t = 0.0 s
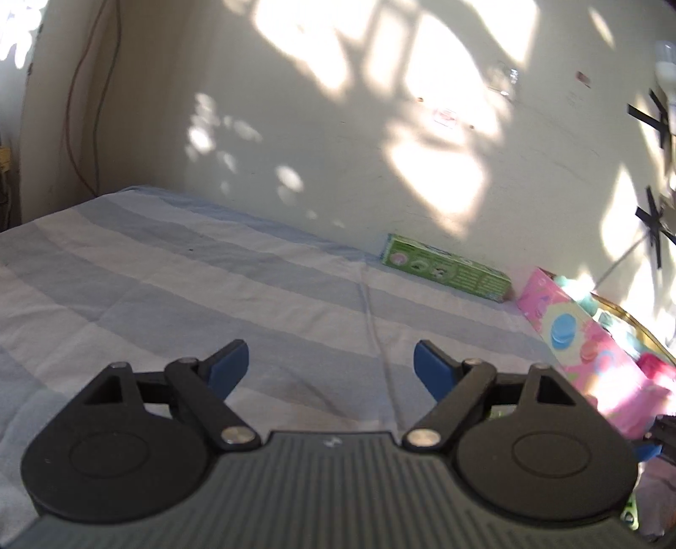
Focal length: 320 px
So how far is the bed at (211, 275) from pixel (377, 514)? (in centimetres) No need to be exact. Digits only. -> 25
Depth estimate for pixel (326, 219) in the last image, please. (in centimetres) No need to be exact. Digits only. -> 44
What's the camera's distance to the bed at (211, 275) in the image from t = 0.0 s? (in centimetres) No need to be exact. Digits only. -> 26
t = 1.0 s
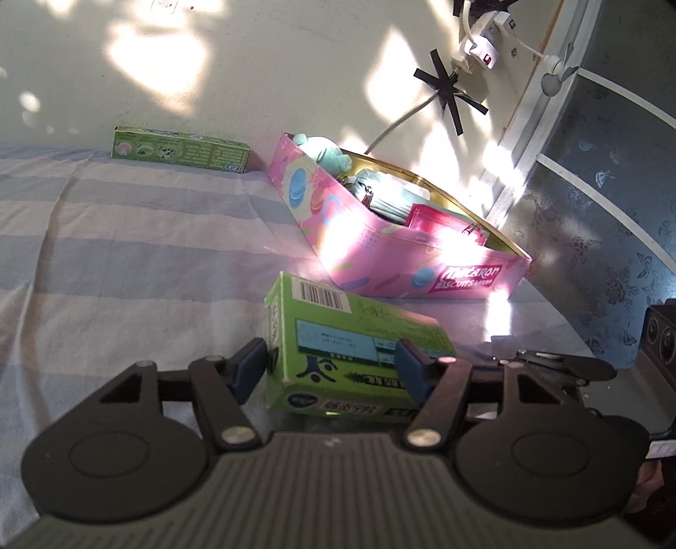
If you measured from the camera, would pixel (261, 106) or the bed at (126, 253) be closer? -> bed at (126, 253)
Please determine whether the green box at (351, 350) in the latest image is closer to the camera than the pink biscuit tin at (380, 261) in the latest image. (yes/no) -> yes
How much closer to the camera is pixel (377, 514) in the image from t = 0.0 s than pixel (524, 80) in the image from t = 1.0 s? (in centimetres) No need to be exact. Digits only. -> 51
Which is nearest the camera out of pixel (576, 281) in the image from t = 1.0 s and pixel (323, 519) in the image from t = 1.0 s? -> pixel (323, 519) in the image from t = 1.0 s
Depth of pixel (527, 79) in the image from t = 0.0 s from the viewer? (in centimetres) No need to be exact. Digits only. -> 31
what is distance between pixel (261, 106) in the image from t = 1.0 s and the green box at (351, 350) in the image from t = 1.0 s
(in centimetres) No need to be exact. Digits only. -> 40
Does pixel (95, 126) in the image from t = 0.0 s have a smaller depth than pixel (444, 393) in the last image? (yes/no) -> no
